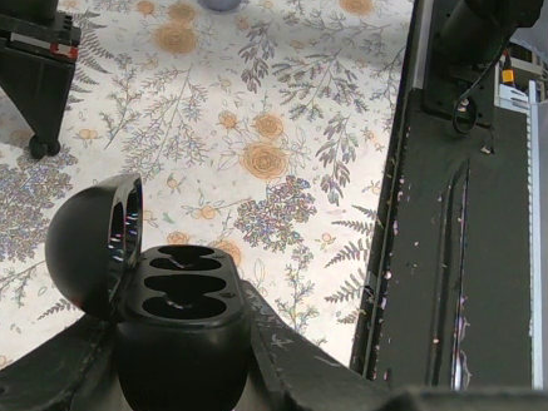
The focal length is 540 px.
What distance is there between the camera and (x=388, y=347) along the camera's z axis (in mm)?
427

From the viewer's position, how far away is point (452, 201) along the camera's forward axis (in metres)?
0.516

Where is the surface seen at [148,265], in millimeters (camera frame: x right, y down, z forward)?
(-30, 14, 125)

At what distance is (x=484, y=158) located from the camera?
55.0cm

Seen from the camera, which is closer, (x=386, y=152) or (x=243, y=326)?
(x=243, y=326)

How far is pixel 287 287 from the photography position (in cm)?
43.5

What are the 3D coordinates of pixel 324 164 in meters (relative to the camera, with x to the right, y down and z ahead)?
(0.044, -0.037, 0.510)

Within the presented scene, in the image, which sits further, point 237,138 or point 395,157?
point 395,157

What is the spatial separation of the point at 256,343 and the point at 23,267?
352 millimetres

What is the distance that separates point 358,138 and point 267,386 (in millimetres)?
474

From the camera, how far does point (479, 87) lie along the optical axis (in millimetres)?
593

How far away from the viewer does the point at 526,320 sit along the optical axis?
1.524 ft

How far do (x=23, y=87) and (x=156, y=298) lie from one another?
0.358 m

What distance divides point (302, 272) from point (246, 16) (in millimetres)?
305

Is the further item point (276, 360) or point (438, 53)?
point (438, 53)

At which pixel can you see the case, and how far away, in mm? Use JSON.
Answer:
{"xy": [182, 351], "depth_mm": 85}

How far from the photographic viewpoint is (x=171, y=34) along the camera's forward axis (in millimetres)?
560

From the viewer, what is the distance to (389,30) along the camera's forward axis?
0.631 metres
